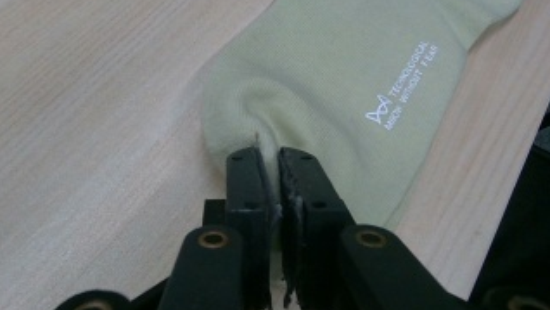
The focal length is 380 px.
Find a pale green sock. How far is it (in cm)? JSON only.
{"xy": [331, 82], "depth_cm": 14.5}
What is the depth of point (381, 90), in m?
0.147
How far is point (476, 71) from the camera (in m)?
0.159
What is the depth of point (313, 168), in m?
0.090
